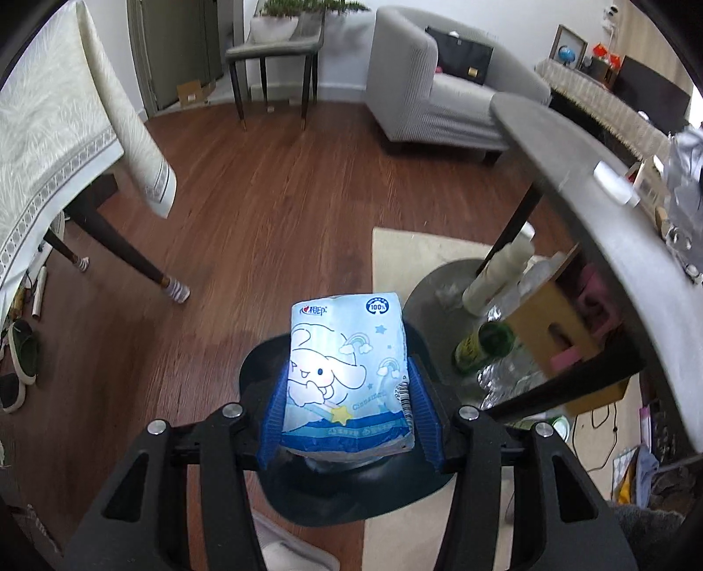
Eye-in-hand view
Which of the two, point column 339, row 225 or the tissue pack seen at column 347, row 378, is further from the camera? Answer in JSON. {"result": "point column 339, row 225"}
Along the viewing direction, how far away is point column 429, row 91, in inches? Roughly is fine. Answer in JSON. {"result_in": 28}
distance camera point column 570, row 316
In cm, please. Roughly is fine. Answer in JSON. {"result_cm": 18}
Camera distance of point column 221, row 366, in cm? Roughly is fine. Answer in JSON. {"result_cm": 54}
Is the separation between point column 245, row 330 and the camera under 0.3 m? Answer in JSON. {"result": false}
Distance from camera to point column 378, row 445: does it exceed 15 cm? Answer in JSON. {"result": false}
